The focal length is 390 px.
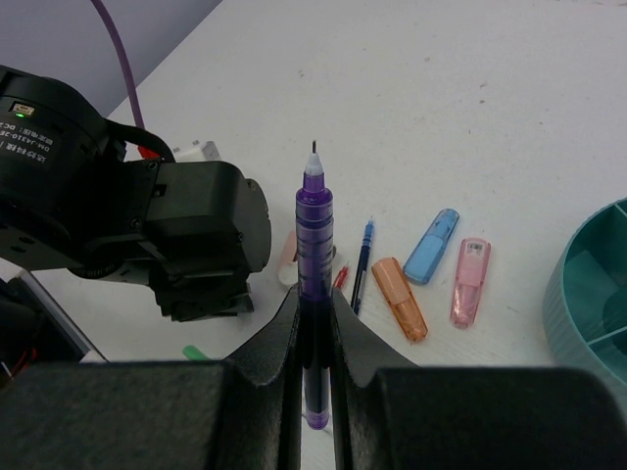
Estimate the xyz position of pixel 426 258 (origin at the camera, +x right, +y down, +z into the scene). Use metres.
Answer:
(0.101, 0.016, 0.369)

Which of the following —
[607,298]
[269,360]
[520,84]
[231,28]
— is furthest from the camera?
[231,28]

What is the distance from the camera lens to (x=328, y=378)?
131 mm

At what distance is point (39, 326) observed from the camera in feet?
1.519

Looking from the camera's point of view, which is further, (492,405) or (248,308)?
(248,308)

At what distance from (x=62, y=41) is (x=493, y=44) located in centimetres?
65.5

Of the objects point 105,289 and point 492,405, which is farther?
point 105,289

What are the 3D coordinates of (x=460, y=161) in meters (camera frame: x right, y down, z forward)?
(0.154, -0.088, 0.424)

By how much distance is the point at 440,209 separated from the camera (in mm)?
403

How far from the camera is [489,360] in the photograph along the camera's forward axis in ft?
1.062

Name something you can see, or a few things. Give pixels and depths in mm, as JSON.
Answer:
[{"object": "teal divided cup", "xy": [588, 294], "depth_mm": 306}, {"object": "orange highlighter", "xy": [400, 299], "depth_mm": 357}, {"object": "purple pen", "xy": [315, 220], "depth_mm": 99}]

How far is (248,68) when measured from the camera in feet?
2.027

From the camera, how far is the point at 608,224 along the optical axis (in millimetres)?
277

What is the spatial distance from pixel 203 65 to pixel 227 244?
0.562 metres

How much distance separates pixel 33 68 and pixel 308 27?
439 millimetres

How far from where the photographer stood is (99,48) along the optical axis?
2.157 feet

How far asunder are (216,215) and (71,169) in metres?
0.073

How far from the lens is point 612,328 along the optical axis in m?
0.282
